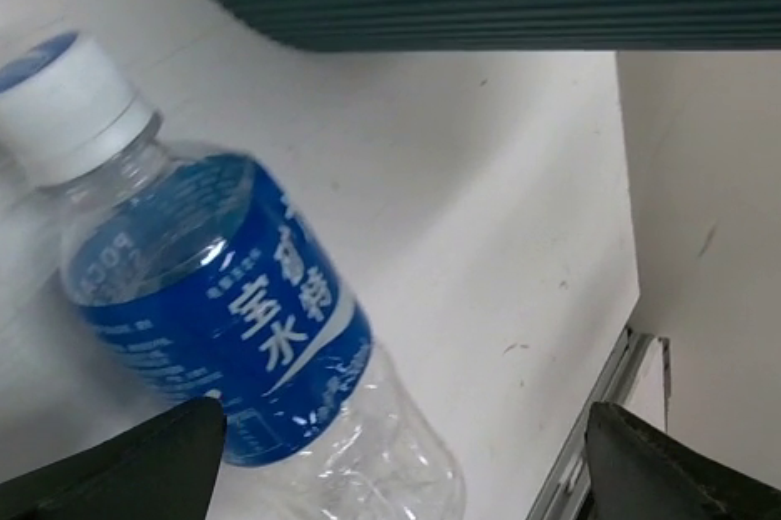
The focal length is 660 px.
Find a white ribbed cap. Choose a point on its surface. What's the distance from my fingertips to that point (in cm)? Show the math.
Where the fingertips would meet: at (401, 413), depth ≈ 14.9 cm
White ribbed cap: at (60, 104), depth ≈ 13.4 cm
Ahead = object depth − fingertip depth = 13.4 − 14.9 = -1.5 cm
Right of the fingertips ≈ -7.0 cm
Down from the fingertips ≈ -6.5 cm
Straight-line distance = √(ahead² + right² + down²) = √((-1.5)² + (-7.0)² + (-6.5)²) = 9.7 cm
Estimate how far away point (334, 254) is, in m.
0.270
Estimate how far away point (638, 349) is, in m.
0.691
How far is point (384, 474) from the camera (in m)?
0.320
